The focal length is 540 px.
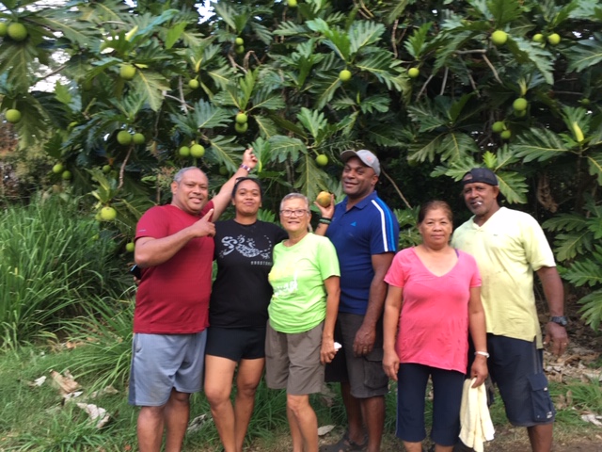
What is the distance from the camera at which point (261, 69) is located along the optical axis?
482cm

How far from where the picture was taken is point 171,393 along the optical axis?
340cm

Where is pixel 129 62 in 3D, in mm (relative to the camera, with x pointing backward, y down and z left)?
(-3658, -1113, 1170)

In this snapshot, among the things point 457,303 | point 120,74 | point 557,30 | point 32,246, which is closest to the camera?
point 457,303

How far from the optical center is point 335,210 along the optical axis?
3826mm

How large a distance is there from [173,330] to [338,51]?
248 centimetres

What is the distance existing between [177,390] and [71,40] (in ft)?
7.84

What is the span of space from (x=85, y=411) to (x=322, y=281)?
216 centimetres

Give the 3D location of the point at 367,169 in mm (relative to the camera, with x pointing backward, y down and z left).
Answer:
(-3539, -375, -437)

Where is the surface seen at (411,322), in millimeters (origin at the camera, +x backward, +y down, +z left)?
(-3064, 551, -631)

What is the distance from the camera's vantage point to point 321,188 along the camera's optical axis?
4.24 metres

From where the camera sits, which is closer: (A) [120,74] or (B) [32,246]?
(A) [120,74]

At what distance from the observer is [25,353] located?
193 inches

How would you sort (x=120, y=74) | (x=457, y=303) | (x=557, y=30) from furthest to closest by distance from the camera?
(x=557, y=30) > (x=120, y=74) > (x=457, y=303)

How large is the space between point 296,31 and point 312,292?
2536 mm

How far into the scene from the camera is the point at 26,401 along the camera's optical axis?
421cm

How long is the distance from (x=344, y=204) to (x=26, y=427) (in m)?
2.84

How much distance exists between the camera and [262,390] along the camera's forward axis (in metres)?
4.24

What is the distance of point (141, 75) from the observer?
12.1 ft

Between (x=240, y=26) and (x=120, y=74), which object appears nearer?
(x=120, y=74)

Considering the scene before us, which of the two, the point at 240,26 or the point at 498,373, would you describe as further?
the point at 240,26

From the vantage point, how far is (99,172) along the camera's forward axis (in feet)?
13.4

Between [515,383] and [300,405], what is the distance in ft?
4.21
